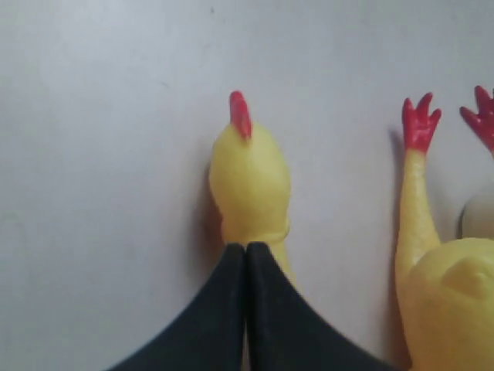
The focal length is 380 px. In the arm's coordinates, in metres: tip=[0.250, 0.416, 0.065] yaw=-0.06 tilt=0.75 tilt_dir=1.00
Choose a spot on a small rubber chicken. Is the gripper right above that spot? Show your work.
Small rubber chicken: pixel (249, 171)
Spot straight below the gripper: (173, 272)
Gap right in the image ≈ 0.016 m
Gap up in the image ≈ 0.041 m
Image right, in the arm's axes = (cos(yaw), sin(yaw)) = (cos(-0.06), sin(-0.06)) = (0.998, -0.060)
Image up, in the arm's axes = (-sin(yaw), cos(yaw)) = (0.060, 0.998)
Move = gap right × image right + gap up × image up = 0.016 × (0.998, -0.060) + 0.041 × (0.060, 0.998) = (0.018, 0.040) m
Goal = tip + move = (0.250, 0.416) + (0.018, 0.040) = (0.268, 0.456) m
Distance to move = √(0.018² + 0.040²) = 0.044 m
Lined up (within 0.02 m)? 0.044 ≥ 0.02, so no
